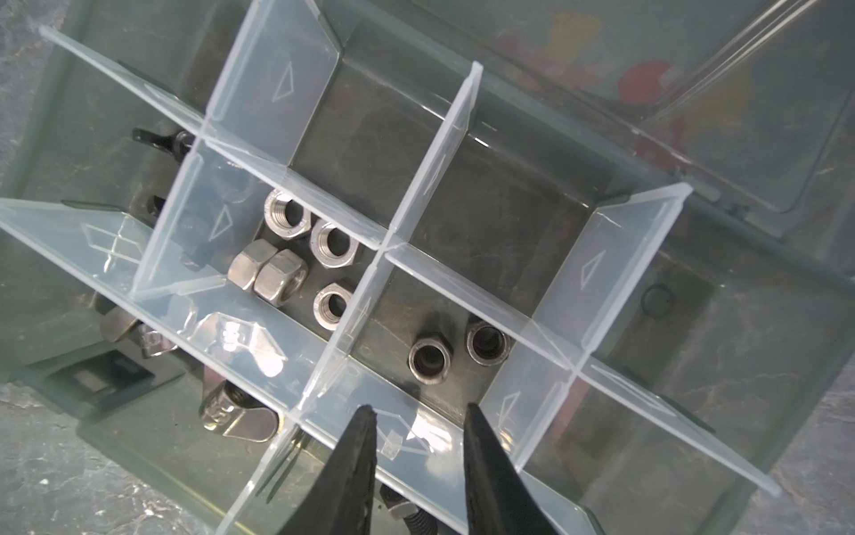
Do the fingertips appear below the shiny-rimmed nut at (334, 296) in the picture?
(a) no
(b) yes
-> (b)
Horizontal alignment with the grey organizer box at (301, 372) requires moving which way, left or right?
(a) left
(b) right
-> (a)
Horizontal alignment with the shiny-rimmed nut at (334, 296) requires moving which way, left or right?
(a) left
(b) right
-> (a)
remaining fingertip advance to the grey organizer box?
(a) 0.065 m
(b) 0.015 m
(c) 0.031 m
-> (c)
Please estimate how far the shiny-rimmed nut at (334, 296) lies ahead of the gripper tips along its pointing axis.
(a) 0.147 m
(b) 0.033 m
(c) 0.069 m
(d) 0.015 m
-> (c)
